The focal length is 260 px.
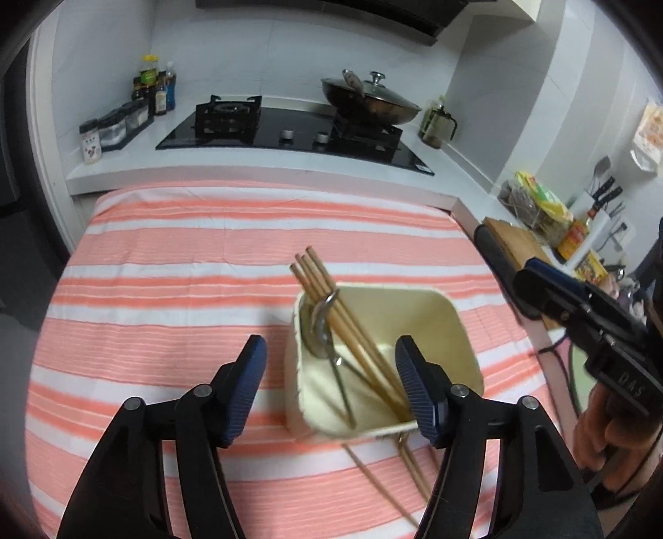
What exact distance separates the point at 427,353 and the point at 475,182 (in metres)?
0.761

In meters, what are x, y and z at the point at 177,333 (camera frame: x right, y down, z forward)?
(-0.187, 0.072, 0.270)

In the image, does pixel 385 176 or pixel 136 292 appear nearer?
pixel 136 292

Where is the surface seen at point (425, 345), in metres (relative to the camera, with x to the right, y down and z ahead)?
(0.110, 0.081, 0.268)

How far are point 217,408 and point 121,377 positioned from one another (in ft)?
0.856

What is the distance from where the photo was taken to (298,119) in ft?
2.388

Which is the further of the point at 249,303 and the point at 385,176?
the point at 385,176

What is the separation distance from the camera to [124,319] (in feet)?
0.838

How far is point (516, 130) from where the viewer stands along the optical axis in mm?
562

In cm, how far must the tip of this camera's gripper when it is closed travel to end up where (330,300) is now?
8.2

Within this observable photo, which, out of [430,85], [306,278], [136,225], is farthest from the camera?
[430,85]

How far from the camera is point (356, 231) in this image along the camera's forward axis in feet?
1.549

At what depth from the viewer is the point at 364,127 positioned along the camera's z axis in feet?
2.219

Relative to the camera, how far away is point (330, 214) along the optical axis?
485mm

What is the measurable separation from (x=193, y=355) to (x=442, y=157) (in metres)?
1.010

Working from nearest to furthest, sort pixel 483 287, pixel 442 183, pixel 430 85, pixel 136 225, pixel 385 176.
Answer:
pixel 136 225, pixel 483 287, pixel 385 176, pixel 442 183, pixel 430 85

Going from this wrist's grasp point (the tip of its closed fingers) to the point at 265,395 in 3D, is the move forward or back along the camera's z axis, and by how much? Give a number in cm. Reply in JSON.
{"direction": "forward", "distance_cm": 12.3}

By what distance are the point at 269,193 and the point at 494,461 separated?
59.7 centimetres

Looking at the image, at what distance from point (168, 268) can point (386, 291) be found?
0.304 meters

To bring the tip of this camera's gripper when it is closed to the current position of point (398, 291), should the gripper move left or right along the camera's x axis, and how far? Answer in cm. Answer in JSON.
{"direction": "right", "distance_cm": 6.6}

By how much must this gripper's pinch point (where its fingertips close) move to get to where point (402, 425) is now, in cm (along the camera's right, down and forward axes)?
(5.2, 7.1, 2.0)

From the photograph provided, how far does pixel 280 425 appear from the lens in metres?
0.235

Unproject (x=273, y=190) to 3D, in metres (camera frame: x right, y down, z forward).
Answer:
(-0.109, -0.163, 0.472)

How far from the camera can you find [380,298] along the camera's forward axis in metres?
0.240

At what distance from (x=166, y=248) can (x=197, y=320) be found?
0.148 m

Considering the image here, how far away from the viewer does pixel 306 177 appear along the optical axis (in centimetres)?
50.0
